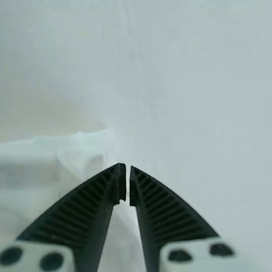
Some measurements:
<question>dist the white shirt @ (x=4, y=181) to point (x=52, y=120)?</question>
<answer>5.5 cm</answer>
<question>Could you estimate how far point (x=168, y=71) is from the camera?</question>
<answer>16.5 cm</answer>
<question>How far from the camera would you say the white shirt @ (x=4, y=181) is?</question>
<answer>18.1 cm</answer>
<question>I'd like the distance from the camera to point (x=159, y=22).</question>
<answer>16.0 cm</answer>
<question>Please compute the straight-line distance between point (x=4, y=152) and point (x=97, y=104).</question>
<answer>7.3 cm</answer>
<question>For the log: distance between point (x=188, y=172) and point (x=103, y=158)?</question>
<answer>6.0 cm</answer>
<question>If I'm looking through this camera, how far away is point (x=52, y=120)?</question>
<answer>17.5 cm</answer>
